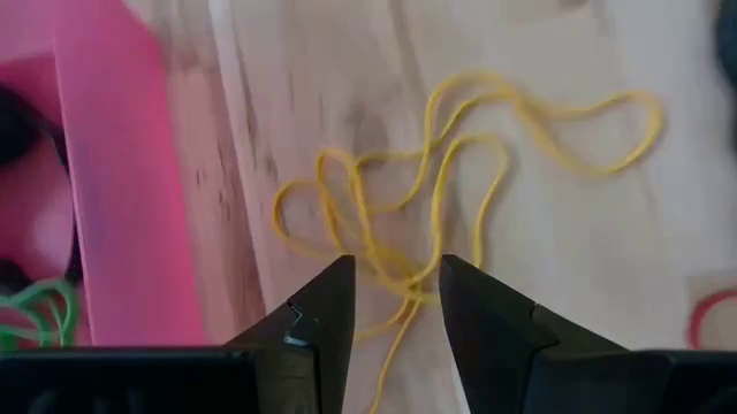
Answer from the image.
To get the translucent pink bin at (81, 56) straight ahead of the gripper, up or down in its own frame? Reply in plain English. For pointing at the translucent pink bin at (81, 56), the required vertical shift in the gripper's frame is up.
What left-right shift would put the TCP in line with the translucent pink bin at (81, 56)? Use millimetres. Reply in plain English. The left/right gap between the gripper fingers and the translucent pink bin at (81, 56) measures 114 millimetres left.
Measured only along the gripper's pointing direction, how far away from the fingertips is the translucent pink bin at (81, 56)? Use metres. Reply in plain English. The forward distance from the fingertips along the gripper's pointing direction to the translucent pink bin at (81, 56) is 0.045 metres.
